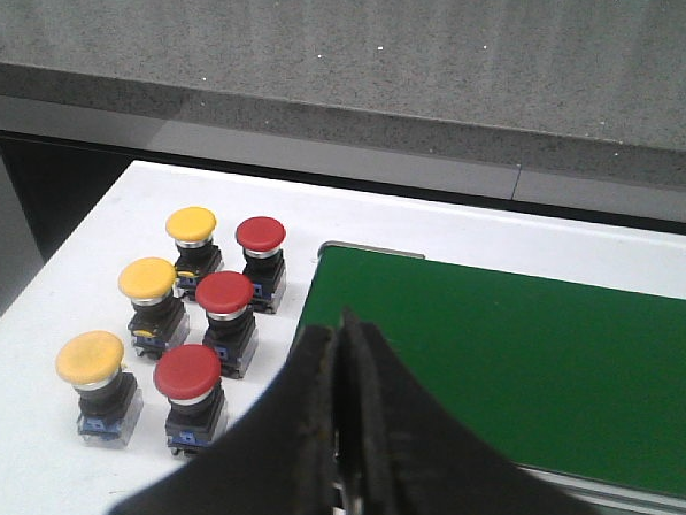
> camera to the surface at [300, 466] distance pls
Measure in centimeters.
about 6.6cm
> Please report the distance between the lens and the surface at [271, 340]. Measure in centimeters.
about 44.9cm
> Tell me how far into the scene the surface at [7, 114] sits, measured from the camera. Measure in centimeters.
about 62.9cm
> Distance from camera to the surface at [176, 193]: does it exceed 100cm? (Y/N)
N
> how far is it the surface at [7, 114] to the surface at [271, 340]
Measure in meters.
about 0.432m
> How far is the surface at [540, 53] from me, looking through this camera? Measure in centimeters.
about 64.5cm
